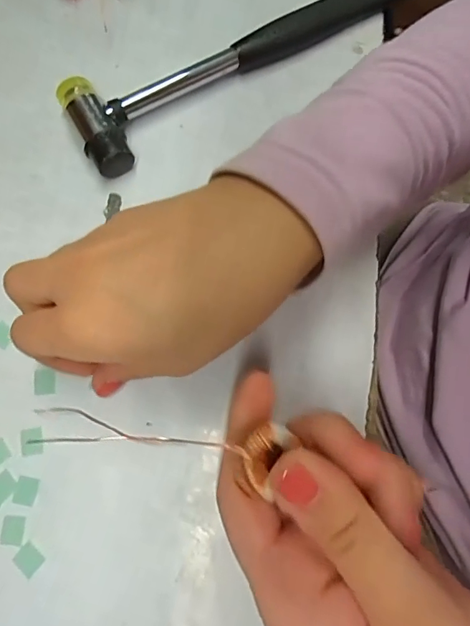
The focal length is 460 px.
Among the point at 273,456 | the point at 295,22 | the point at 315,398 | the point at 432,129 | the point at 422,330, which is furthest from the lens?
the point at 422,330

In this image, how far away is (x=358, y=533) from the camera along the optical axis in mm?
143

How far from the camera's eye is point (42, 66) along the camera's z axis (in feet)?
0.873

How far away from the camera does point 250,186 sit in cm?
16.3

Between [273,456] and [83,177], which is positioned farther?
[83,177]

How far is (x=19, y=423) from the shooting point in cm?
23.0

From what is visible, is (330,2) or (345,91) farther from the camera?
(330,2)

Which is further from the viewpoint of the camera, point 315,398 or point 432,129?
point 315,398

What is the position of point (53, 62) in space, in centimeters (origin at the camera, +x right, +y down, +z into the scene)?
(-11.5, -15.8, 26.6)

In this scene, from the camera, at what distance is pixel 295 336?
241 millimetres

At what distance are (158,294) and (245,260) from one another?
33 millimetres

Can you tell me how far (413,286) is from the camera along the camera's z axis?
0.377 m

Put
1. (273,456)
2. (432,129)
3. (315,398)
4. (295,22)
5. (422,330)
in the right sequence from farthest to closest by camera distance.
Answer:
(422,330)
(295,22)
(315,398)
(432,129)
(273,456)

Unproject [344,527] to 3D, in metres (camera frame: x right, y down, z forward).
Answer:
(0.031, 0.059, 0.142)

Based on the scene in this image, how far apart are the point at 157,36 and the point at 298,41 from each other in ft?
0.300

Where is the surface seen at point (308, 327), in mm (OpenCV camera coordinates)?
(37, 6, 242)

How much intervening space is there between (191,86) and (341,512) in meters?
0.225

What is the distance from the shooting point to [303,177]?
0.525ft

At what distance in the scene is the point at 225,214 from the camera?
0.162m

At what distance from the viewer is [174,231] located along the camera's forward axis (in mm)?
167

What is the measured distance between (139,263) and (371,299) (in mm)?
133

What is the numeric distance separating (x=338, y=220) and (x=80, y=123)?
159mm

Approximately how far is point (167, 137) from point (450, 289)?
208 millimetres
